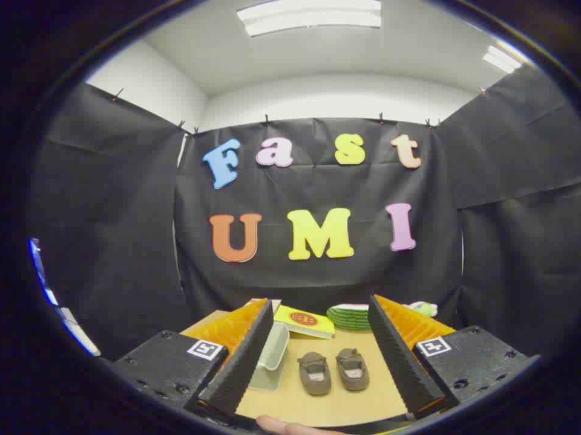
Need to know the nearer one: the yellow book seen at (305, 321) or the spot at pixel (408, 188). Tell me briefly. Answer: The yellow book seen at (305, 321), it seems.
What's the 3D distance the spot at pixel (408, 188) to the yellow book seen at (305, 321)? (Unit: centimeters) Tell me briefly. Answer: About 101.0 centimetres, straight-line.
Is the spot at pixel (439, 263) or the spot at pixel (203, 141) the nearer one? Tell me briefly. Answer: The spot at pixel (439, 263).
Please tell me the depth of the spot at pixel (309, 229) as seen from the camera. (Unit: centimeters) Tell me briefly. Answer: Maybe 106.3 centimetres.
distance from camera to the spot at pixel (179, 257)? (Unit: centimeters) Tell me briefly. Answer: Roughly 112.8 centimetres from the viewpoint.
How much more distant from the viewpoint is the spot at pixel (352, 117) than the spot at pixel (460, 139)? (Unit: centimeters) Tell me briefly. Answer: Estimated 38.2 centimetres.
